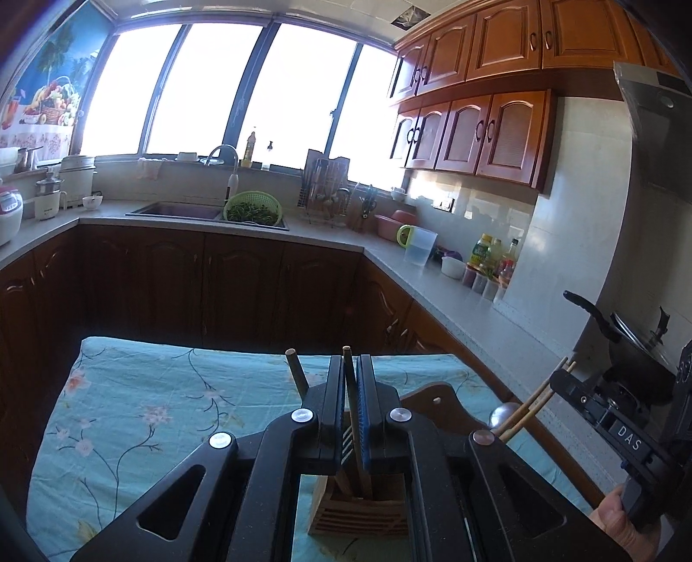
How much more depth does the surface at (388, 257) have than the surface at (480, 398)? 75.7 centimeters.
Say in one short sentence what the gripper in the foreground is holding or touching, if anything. The gripper's jaws appear to be closed around a thin wooden stick, such as a chopstick.
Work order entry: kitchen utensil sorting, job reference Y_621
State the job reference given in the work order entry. Y_621
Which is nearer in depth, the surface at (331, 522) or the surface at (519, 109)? The surface at (331, 522).
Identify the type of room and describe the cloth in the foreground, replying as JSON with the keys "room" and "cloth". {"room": "kitchen", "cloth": "light blue with a floral pattern"}
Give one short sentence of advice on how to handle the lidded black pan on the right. Hold it by its long handle and keep it level so the lid doesn't slide off.
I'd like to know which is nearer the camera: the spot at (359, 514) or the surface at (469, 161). The spot at (359, 514).
